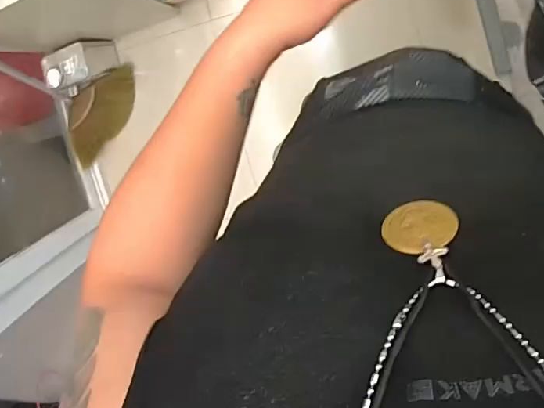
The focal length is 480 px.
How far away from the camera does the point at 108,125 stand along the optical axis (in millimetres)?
1481

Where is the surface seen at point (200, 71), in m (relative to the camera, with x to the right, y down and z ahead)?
(-0.064, -0.110, 0.402)

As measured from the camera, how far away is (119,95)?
4.868 ft

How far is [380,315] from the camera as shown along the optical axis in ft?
0.708

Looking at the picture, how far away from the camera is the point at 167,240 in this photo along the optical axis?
0.357 metres

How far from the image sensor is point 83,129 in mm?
1435

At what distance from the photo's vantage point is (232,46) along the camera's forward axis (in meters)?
0.393

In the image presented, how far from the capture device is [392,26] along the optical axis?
1335 millimetres

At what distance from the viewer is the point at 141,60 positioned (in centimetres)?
149.0

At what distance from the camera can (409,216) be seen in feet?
0.916
